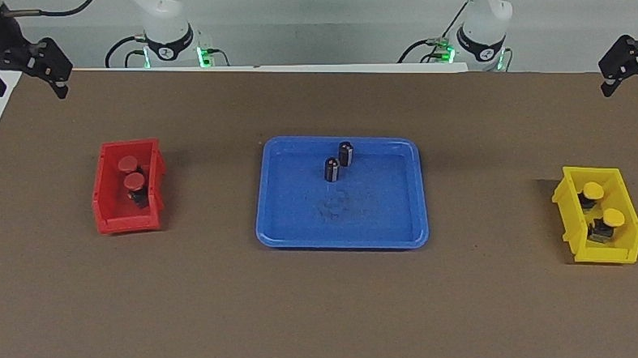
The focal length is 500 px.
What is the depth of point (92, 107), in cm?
116.5
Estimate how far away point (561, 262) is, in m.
0.952
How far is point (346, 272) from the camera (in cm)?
94.1
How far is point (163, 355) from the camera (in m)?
0.845
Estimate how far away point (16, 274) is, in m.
0.922
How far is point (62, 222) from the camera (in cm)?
98.8
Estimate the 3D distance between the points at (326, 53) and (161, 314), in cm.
137.8
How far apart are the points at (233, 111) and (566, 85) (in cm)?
82.1
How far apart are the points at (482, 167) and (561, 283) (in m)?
0.283
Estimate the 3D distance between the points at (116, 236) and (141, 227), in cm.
5.6
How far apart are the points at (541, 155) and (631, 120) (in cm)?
27.0
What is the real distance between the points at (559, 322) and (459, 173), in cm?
34.9
